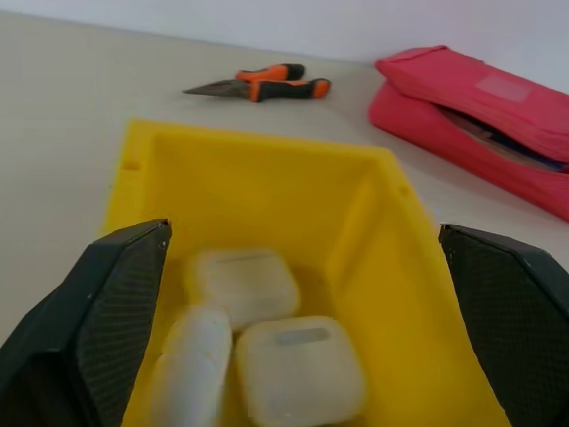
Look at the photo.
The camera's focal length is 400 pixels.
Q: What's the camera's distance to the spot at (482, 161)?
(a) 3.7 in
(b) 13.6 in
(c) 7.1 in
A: b
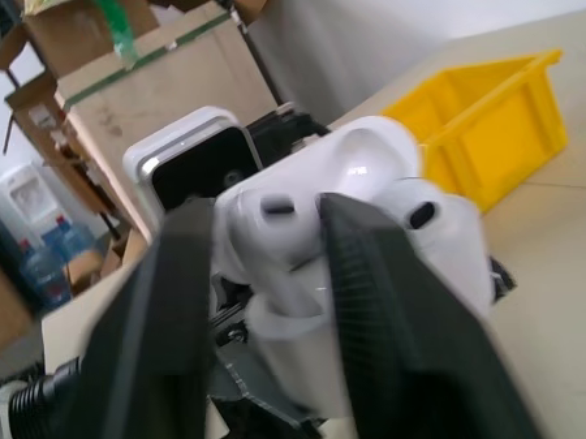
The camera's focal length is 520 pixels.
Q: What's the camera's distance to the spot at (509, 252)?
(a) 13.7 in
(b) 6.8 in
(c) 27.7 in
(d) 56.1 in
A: a
